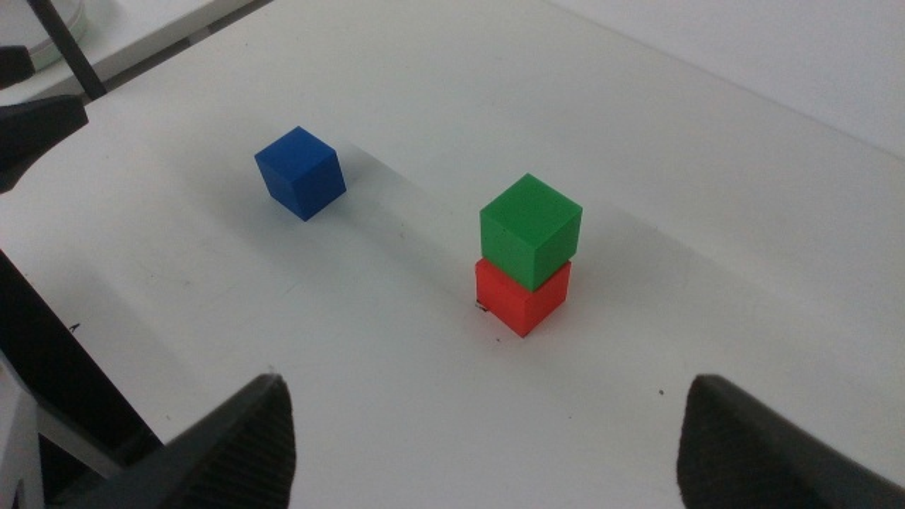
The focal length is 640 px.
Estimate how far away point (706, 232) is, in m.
0.541
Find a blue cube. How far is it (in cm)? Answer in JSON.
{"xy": [300, 174], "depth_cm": 52.9}
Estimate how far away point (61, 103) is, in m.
0.397
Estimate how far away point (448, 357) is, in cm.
47.6
